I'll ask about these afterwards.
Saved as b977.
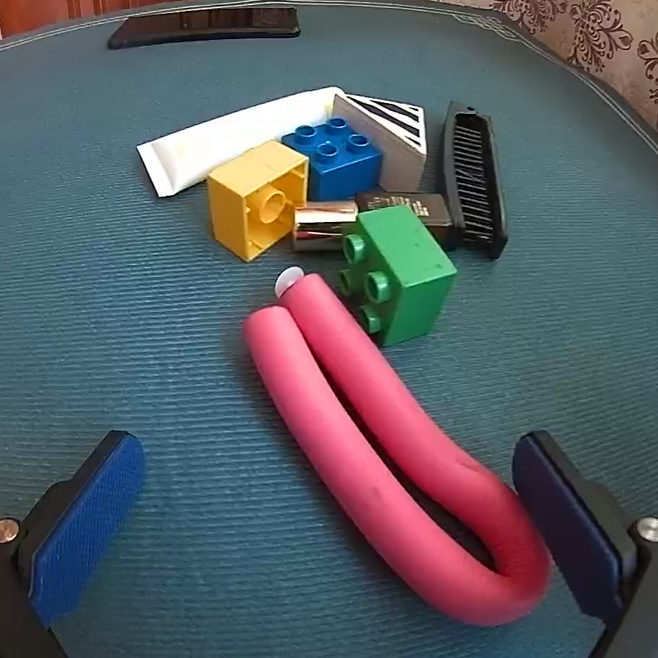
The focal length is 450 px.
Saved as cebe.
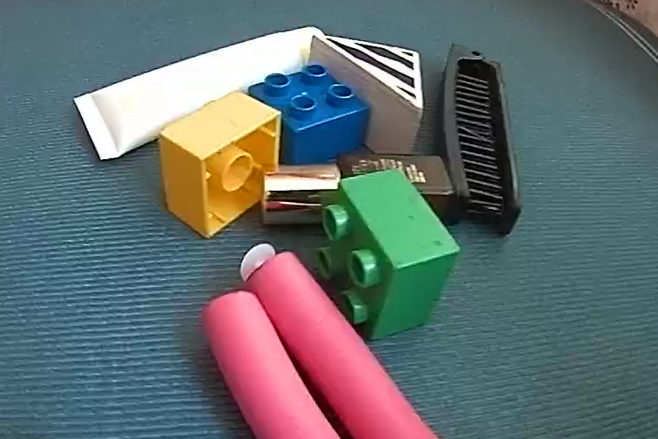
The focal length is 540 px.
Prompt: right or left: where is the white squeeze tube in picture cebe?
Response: left

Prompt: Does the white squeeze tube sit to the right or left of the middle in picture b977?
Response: left

